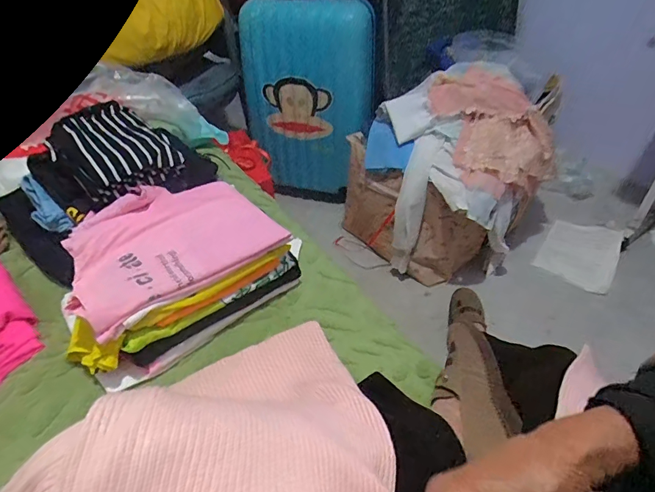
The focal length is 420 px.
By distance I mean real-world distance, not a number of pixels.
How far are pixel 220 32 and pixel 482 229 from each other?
0.976 m

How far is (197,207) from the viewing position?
25.70 inches

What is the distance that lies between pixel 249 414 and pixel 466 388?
27.7 cm

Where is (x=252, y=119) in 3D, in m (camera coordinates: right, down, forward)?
(-0.253, -0.426, 1.416)

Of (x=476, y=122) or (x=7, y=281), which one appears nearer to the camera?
(x=7, y=281)

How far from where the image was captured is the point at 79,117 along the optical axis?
71.7 cm

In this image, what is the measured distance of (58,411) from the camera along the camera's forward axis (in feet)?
1.656

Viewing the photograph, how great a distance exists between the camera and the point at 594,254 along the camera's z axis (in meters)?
1.300

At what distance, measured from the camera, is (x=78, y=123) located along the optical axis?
696 millimetres

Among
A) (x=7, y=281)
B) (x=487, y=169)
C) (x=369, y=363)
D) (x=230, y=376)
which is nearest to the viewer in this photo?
(x=230, y=376)

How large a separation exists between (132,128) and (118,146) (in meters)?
0.076

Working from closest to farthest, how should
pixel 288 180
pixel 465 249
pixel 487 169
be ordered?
pixel 487 169 < pixel 465 249 < pixel 288 180

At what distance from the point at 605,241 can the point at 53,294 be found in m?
1.473

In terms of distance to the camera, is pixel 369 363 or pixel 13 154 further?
pixel 13 154

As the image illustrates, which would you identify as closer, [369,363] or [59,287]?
[369,363]

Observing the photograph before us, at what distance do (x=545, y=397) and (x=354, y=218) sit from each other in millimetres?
825

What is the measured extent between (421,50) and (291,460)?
1433 millimetres

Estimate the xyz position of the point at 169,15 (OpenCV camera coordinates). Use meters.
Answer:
(-0.412, -0.602, 1.101)

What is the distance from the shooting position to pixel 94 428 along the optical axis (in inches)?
11.28

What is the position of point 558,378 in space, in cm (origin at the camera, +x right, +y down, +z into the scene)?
(32.4, 18.6, 59.1)

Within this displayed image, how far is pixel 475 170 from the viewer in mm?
995

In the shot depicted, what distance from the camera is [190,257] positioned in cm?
56.6

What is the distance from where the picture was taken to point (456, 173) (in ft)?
3.296
